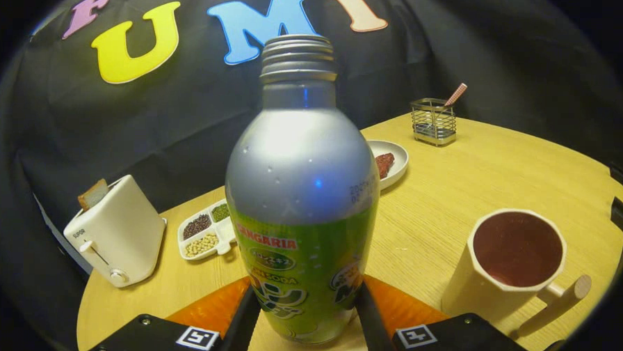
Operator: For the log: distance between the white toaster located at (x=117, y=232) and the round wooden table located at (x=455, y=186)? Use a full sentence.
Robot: A straight line from the white toaster located at (x=117, y=232) to the round wooden table located at (x=455, y=186) would be 50.9 centimeters long.
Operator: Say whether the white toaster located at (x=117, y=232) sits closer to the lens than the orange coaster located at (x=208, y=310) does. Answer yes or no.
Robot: No.
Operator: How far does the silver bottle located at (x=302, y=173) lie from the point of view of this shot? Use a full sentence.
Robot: Along the camera's viewing axis, the silver bottle located at (x=302, y=173) is 7.1 centimeters out.
